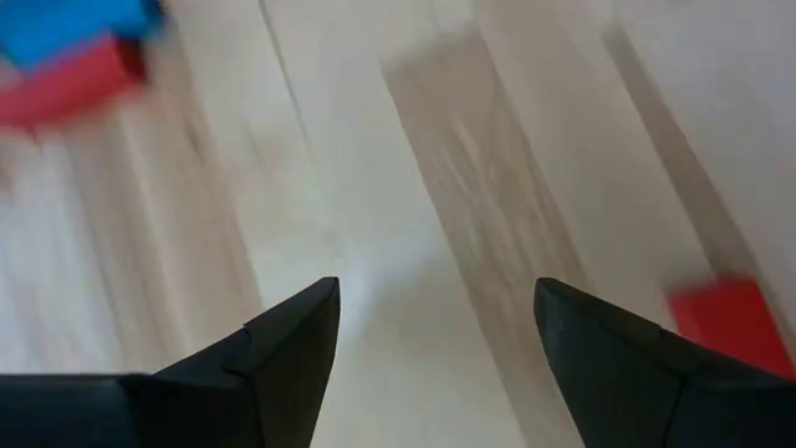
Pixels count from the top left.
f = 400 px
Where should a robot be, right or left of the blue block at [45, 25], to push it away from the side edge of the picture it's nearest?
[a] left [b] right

[a]

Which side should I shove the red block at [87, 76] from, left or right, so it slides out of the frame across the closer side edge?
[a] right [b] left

[a]

